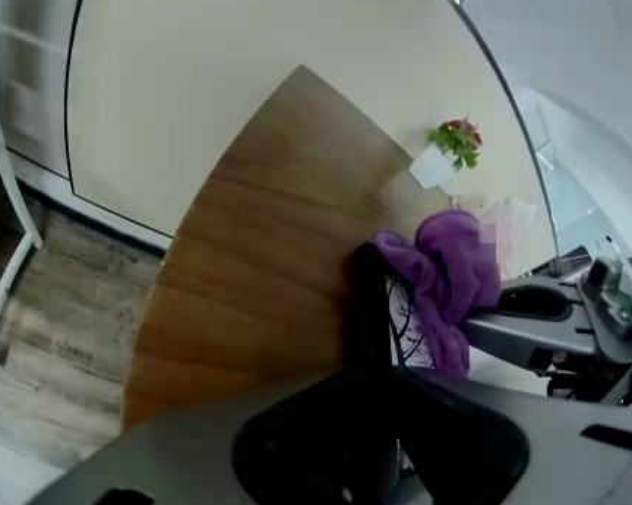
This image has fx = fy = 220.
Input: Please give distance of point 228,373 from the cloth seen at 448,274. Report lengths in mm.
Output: 134 mm.
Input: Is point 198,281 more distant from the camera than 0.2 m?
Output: Nope.
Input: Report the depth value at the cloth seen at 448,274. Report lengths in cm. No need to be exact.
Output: 13 cm.
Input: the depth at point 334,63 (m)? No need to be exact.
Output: 0.32 m.
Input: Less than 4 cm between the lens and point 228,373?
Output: Nope.
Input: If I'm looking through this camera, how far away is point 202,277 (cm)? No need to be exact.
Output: 9 cm.
